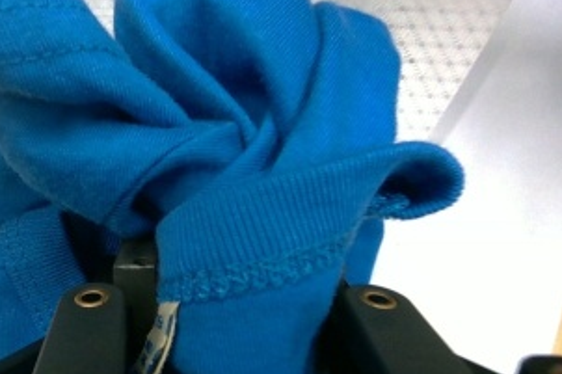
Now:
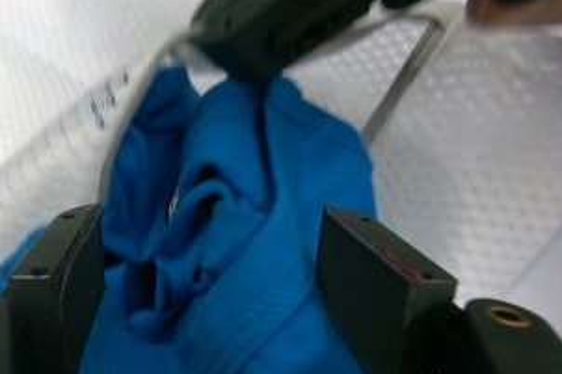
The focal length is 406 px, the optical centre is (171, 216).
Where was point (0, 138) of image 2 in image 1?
out of view
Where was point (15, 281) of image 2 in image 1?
on the gripper
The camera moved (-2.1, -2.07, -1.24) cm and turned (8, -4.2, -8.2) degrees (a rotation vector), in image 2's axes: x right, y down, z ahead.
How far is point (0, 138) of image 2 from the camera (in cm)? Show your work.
Match in image 1: out of view, so can't triangulate
Estimated depth ≈ 22.8 cm
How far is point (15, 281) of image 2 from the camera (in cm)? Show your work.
Match in image 1: it moves with the camera, so can't triangulate
Estimated depth ≈ 6.4 cm
